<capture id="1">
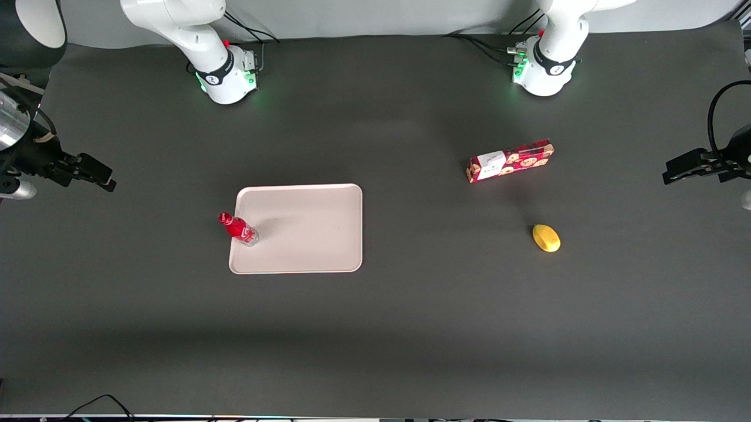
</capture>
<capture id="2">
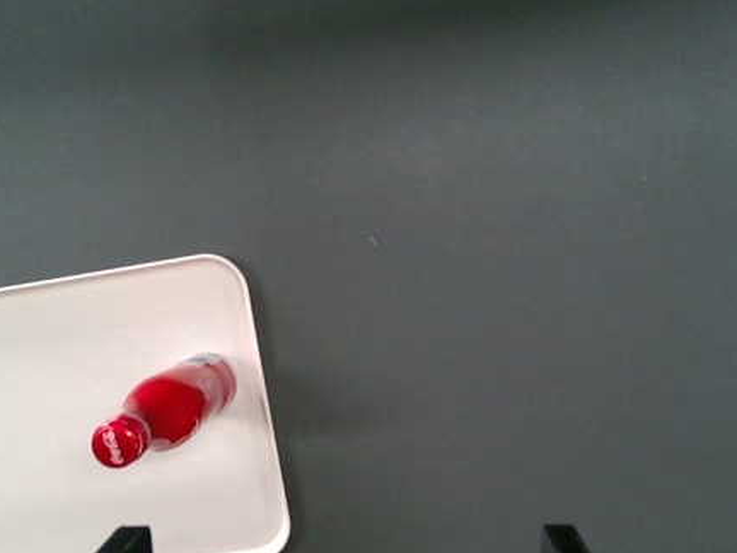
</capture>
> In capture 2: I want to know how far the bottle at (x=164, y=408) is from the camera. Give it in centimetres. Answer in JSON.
{"estimate_cm": 43.2}
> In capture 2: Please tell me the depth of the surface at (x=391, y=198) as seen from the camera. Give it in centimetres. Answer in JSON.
{"estimate_cm": 55.8}
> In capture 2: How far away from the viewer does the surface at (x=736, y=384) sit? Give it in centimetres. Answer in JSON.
{"estimate_cm": 55.5}
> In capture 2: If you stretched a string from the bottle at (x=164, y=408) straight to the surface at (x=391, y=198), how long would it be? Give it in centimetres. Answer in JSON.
{"estimate_cm": 25.0}
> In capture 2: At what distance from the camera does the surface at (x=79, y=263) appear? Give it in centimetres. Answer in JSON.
{"estimate_cm": 56.2}
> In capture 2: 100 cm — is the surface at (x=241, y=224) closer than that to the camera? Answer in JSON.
{"estimate": true}
